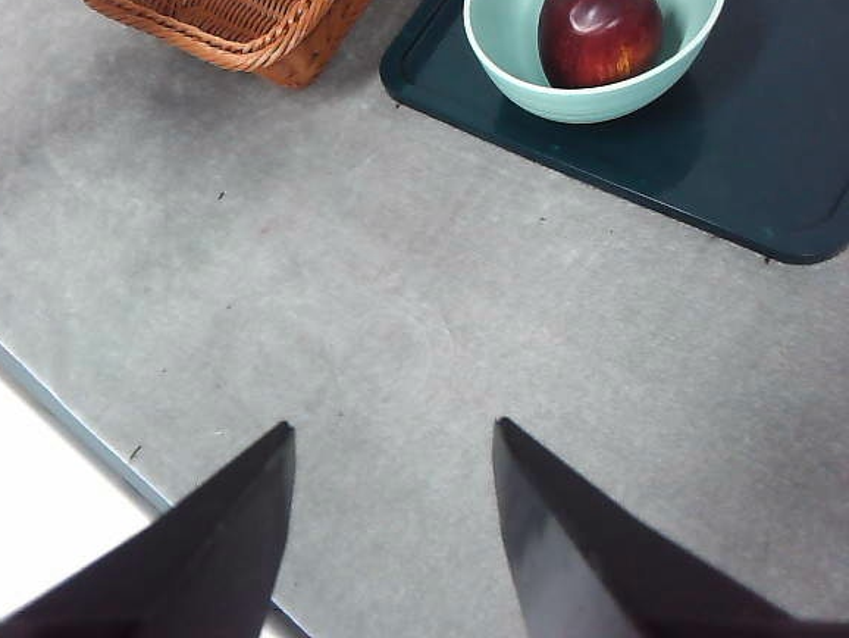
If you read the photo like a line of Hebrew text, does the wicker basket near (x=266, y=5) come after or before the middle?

After.

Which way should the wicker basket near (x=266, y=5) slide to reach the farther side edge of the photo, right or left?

Right.

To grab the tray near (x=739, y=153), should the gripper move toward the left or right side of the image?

Right.

